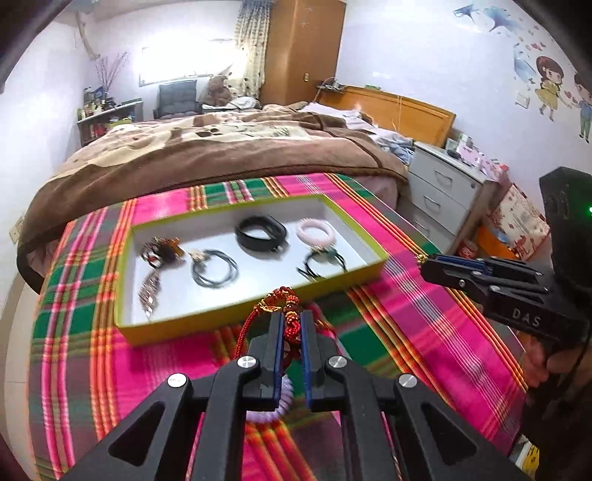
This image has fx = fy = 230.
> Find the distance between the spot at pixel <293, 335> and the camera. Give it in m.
0.112 m
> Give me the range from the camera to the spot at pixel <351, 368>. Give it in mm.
74 mm
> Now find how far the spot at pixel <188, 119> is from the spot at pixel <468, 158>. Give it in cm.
166.9 cm
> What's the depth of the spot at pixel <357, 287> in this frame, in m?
0.247 m
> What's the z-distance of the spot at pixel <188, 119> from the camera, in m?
1.115 m
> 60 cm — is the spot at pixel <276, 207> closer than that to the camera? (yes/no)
Yes
